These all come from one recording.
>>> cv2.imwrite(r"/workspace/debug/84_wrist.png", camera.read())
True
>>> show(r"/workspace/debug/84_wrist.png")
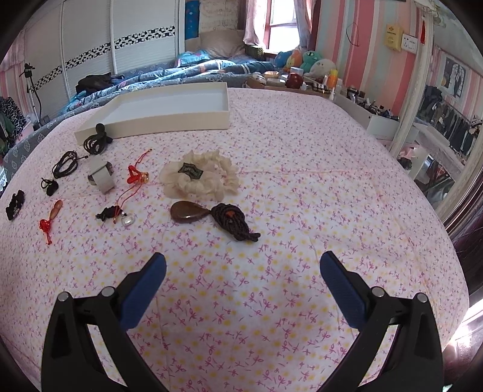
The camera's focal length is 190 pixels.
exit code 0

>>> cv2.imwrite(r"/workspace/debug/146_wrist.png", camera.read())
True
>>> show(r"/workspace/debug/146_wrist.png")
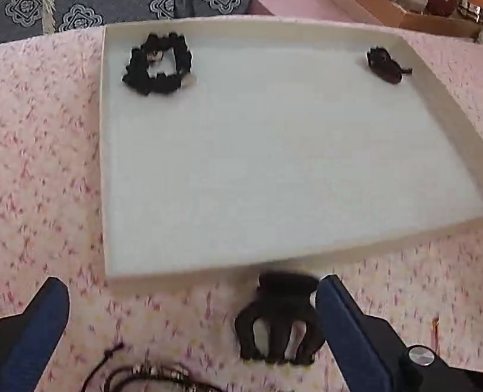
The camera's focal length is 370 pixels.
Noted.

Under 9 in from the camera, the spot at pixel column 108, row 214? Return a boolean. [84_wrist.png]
true
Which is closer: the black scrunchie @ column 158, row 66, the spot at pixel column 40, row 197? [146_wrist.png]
spot at pixel column 40, row 197
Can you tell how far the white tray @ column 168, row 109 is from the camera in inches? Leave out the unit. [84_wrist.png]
14.2
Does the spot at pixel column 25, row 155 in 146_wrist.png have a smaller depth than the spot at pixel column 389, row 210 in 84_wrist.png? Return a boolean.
false
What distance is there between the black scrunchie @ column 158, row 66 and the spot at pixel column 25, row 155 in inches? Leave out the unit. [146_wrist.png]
5.5
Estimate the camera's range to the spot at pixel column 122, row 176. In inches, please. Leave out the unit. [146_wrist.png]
9.3
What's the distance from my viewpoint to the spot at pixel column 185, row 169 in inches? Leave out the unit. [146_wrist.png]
9.8
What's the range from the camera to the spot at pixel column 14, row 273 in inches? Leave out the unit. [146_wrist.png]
7.3
